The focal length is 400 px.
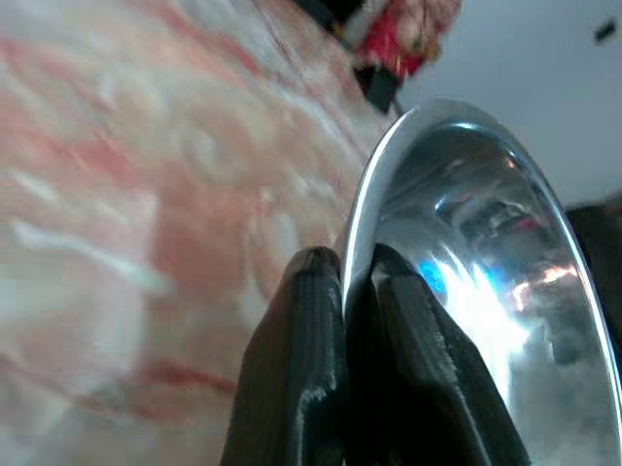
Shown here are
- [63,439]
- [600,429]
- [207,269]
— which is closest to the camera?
[63,439]

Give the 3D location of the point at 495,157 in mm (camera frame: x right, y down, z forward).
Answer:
(72, -31, 157)

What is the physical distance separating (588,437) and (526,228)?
0.091 m

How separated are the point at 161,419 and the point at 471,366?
5.79 inches

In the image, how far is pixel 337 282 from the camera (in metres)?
0.073

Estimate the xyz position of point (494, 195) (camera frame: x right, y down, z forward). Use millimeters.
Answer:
(79, -17, 172)

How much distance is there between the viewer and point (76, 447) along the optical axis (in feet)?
0.460

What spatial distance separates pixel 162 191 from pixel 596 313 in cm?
23.8

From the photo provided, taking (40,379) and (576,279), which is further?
(576,279)

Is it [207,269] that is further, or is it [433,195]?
[207,269]

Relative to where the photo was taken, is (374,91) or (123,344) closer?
(123,344)

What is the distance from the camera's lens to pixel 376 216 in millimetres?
86

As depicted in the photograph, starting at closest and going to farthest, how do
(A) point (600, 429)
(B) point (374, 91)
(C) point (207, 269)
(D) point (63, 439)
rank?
(D) point (63, 439) → (A) point (600, 429) → (C) point (207, 269) → (B) point (374, 91)

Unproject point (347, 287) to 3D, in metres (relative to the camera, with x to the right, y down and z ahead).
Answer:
(0.006, 0.010, 0.075)

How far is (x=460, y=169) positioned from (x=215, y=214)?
0.161 meters

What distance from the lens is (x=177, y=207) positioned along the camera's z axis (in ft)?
0.789

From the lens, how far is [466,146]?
0.145 meters

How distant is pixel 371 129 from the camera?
0.613m

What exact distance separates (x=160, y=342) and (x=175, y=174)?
11.6 centimetres

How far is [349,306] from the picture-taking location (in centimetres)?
7.4

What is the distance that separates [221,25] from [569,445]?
1.585 feet

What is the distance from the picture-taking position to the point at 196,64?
357 mm

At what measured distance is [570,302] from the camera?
0.185 metres
